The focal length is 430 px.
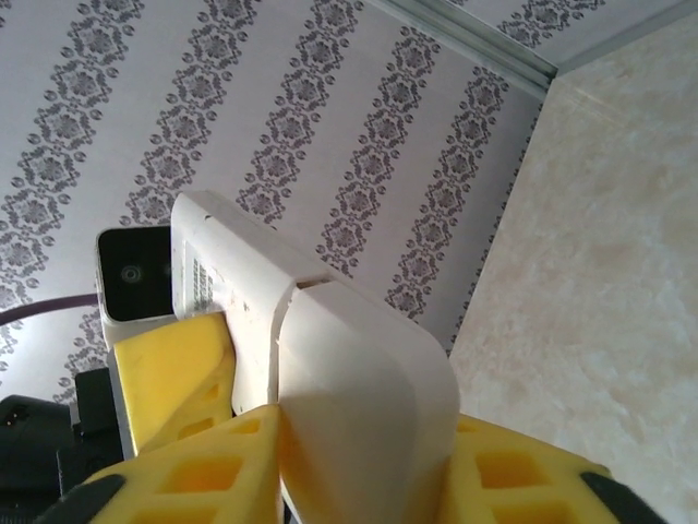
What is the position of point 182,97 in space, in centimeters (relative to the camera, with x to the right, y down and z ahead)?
(-23.0, -23.3, 58.9)

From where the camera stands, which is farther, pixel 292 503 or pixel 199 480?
pixel 292 503

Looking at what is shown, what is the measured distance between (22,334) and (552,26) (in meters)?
0.83

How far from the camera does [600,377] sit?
1.295 feet

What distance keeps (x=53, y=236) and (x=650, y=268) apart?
69.3 cm

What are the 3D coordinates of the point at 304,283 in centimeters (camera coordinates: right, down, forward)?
(-0.9, 0.3, 9.1)

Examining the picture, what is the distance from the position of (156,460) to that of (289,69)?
64.0 centimetres

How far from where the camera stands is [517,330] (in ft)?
1.72

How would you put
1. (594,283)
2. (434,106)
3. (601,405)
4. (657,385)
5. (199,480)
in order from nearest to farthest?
(199,480) → (657,385) → (601,405) → (594,283) → (434,106)

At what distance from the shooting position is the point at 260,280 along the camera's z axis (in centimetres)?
9.7

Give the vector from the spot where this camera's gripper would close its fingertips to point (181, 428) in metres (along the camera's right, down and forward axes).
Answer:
(-0.044, 0.007, 0.018)

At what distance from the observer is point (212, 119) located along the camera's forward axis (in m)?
0.60

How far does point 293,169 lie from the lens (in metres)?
0.64

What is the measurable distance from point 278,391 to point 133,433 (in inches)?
1.78

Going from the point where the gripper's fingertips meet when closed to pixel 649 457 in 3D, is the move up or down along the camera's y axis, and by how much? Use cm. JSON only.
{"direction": "down", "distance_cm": 11.3}

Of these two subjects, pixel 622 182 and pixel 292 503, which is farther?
pixel 622 182

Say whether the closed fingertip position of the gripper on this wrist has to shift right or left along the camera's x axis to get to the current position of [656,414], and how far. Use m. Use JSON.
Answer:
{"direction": "right", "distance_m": 0.243}

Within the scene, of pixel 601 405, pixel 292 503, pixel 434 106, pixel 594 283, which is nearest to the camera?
pixel 292 503

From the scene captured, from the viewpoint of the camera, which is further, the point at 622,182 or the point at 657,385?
the point at 622,182

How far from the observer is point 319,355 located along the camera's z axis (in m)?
0.08

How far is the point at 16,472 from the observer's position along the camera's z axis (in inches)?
7.72

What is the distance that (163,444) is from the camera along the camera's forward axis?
11.0 cm

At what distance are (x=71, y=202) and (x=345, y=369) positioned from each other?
62.6 centimetres

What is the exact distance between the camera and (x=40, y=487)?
198 millimetres

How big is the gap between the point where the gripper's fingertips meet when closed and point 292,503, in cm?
2.2

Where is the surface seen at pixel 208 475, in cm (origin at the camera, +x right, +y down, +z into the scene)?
(-2.3, 3.5, 7.1)

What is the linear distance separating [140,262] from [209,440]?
13.8 cm
